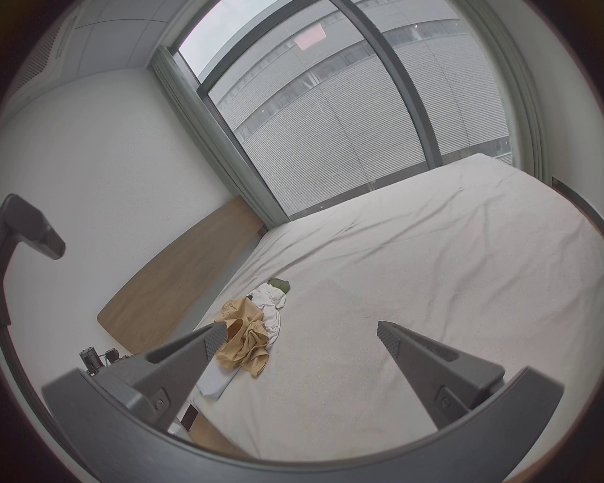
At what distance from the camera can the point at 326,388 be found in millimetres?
306

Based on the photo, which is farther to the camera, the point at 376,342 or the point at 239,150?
the point at 239,150

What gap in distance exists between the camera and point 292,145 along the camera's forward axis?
1276mm

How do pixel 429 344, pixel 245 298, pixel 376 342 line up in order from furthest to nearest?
pixel 245 298 > pixel 376 342 > pixel 429 344

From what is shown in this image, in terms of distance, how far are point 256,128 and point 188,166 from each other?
704mm

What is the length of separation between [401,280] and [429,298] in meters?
0.103

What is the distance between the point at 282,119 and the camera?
1.159 meters

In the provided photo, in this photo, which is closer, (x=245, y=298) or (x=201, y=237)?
(x=245, y=298)

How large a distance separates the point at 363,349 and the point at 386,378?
9.5cm

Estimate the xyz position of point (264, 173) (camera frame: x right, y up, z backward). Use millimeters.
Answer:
(-360, 666, -1495)

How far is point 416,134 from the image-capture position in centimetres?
92.2

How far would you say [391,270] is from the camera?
1.610 ft

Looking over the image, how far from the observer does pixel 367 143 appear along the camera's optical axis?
42.97 inches

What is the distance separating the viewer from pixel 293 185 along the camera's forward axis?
1483 millimetres

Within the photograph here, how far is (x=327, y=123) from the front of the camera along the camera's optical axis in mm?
1092

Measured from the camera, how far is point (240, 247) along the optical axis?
4.451 ft

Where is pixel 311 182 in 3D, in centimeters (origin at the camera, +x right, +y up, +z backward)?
(8.9, 53.6, -141.4)

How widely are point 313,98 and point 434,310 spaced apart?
1.463 metres

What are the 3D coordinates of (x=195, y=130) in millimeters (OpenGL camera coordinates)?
(-984, 1033, -1169)

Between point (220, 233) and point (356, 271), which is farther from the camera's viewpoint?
point (220, 233)

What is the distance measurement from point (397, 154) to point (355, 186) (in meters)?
0.439

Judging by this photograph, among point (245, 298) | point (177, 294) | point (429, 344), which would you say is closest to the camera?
point (429, 344)

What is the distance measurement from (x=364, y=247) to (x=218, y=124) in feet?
5.050
